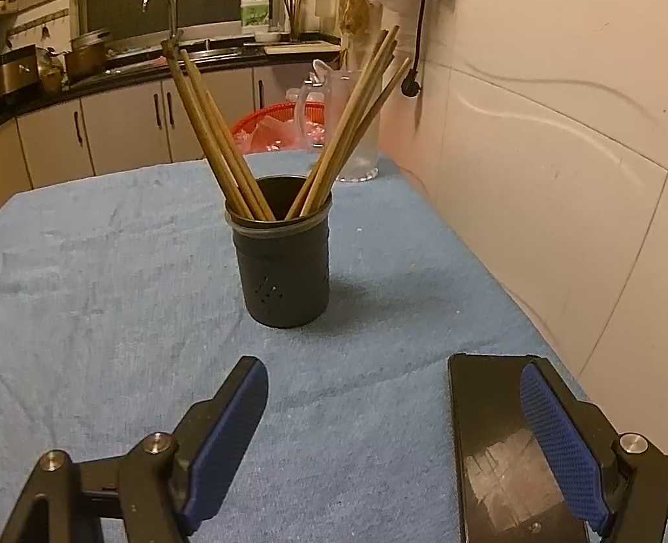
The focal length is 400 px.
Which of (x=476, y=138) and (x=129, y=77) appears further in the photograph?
(x=129, y=77)

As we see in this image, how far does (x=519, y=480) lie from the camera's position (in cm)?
19.6

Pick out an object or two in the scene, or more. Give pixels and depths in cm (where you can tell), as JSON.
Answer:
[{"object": "black phone", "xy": [512, 465], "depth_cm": 20.6}, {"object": "clear jug", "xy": [369, 147]}]

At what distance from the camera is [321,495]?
0.208m

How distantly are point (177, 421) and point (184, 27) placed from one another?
6.885 ft

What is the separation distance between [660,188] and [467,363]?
0.742ft

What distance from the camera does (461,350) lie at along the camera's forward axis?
29.8 centimetres

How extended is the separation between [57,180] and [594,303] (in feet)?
6.209

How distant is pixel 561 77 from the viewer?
13.66 inches

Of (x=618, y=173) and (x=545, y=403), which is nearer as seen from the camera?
(x=545, y=403)

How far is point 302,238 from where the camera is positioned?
0.278 metres

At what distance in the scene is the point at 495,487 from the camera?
0.195 m

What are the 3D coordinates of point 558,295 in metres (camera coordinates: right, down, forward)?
(0.261, 0.031, 0.419)

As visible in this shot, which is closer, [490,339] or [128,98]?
[490,339]

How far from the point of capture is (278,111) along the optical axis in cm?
98.1

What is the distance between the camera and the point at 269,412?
257 mm

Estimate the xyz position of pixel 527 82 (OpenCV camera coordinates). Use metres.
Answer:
(0.230, -0.231, 0.408)

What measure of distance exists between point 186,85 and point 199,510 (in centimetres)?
28.5
